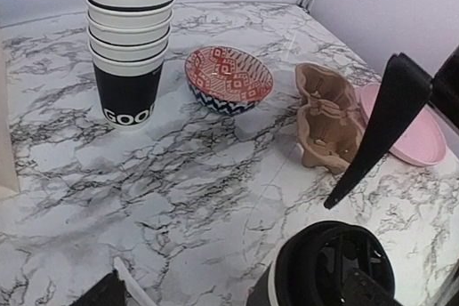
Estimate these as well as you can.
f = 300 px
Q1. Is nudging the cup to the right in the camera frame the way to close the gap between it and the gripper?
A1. Yes.

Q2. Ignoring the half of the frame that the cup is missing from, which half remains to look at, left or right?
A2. Left.

